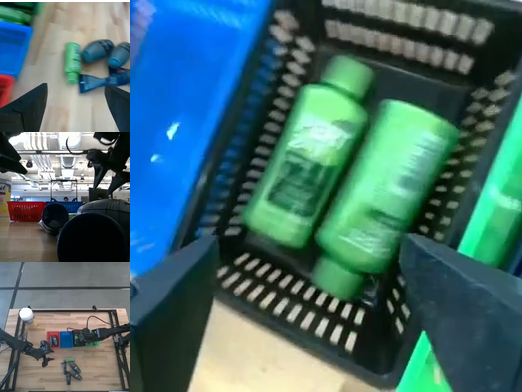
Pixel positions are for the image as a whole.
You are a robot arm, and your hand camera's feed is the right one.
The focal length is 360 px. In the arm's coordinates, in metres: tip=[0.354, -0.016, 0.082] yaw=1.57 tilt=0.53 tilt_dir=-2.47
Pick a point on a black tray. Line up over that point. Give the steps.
Black tray: pixel (415, 32)
Where the gripper would land: (351, 242)
Offset right in the picture ≈ 0.030 m
Offset up in the picture ≈ 0.094 m
Picture right, in the arm's axes = (cos(yaw), sin(yaw)) = (cos(1.57), sin(1.57)) = (0.001, 1.000)
Picture up, in the arm's axes = (-sin(yaw), cos(yaw)) = (-1.000, 0.001)
Move = offset right × picture right + offset up × picture up = 0.030 × (0.001, 1.000) + 0.094 × (-1.000, 0.001) = (-0.094, 0.030) m
Goal = tip + move = (0.354, -0.016) + (-0.094, 0.030) = (0.260, 0.014) m
Length of the move = √((-0.094)² + 0.030²) = 0.099 m
Already lined up (within 0.02 m)? 0.099 ≥ 0.02, so no
